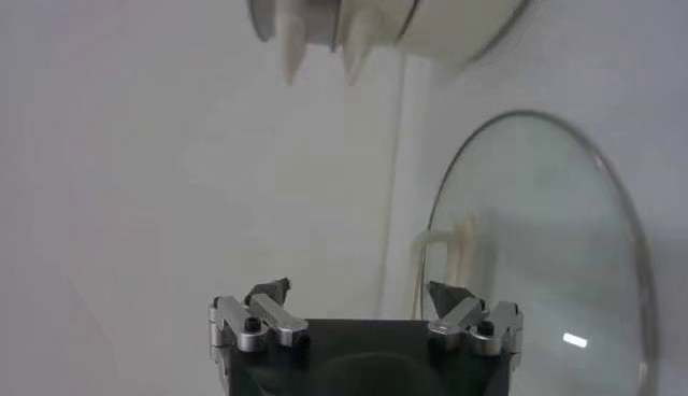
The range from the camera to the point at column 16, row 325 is 59.7 cm.
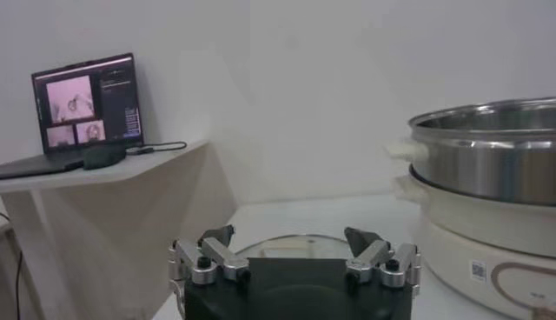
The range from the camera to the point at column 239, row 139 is 79.2 cm.
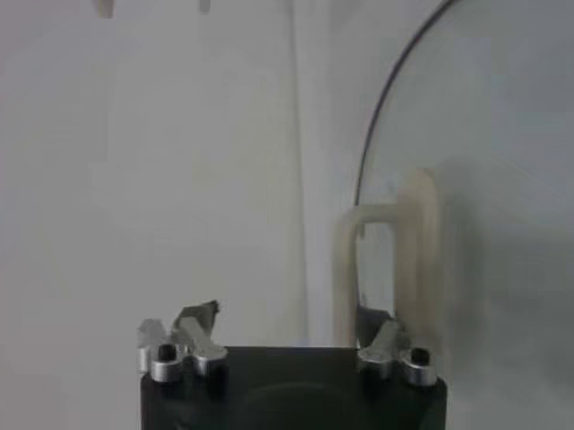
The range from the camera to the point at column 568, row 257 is 15.0 cm.
